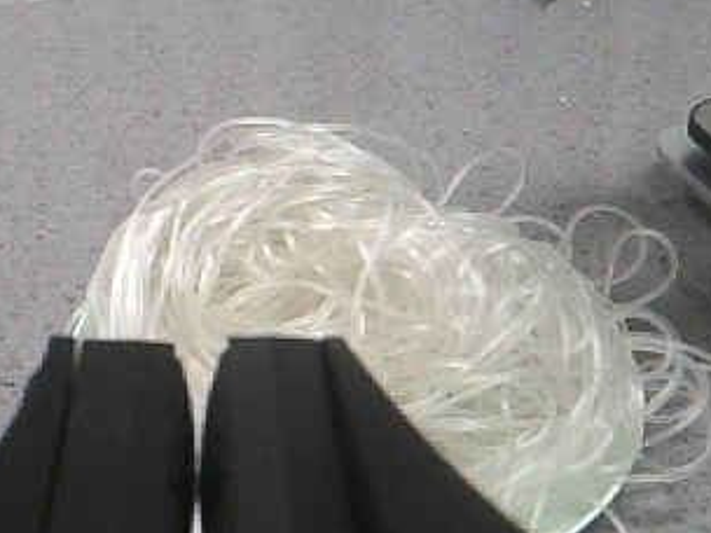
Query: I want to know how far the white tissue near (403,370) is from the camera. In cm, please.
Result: Not in the image
Query: The spot at (564,468) is how far from the vermicelli near (366,300) (cm)?
Result: 7.3
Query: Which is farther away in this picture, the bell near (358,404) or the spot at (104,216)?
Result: No bell in this image
